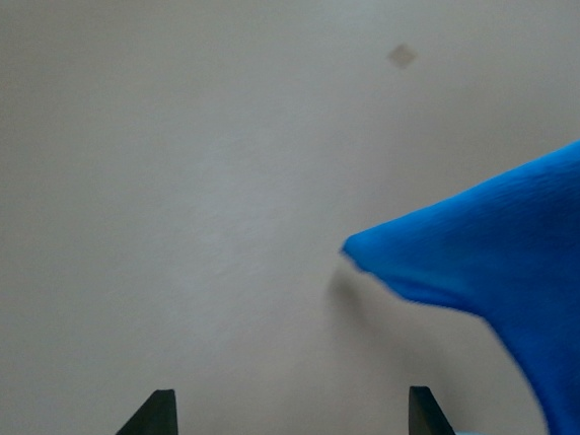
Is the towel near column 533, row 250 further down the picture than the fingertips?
no

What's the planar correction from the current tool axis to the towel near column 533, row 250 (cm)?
right by 10.9 / up by 5.9

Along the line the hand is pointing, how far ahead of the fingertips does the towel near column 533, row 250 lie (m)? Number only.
0.021

